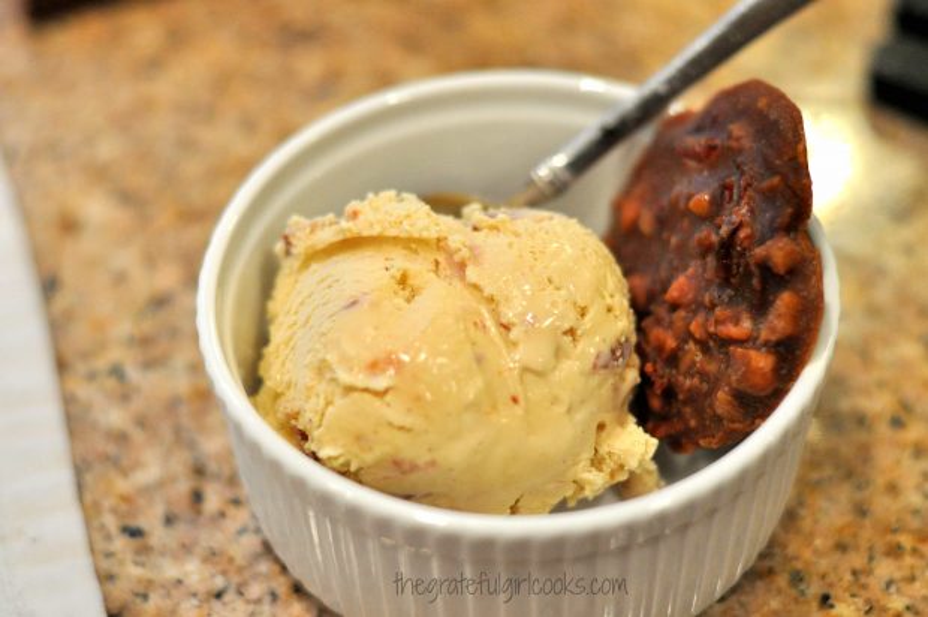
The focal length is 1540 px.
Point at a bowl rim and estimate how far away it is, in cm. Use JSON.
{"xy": [470, 518], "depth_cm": 21.2}
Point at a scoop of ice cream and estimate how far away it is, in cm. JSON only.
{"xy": [455, 354], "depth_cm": 22.6}
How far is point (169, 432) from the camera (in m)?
0.281
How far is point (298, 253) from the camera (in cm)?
25.2
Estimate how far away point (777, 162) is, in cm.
23.2
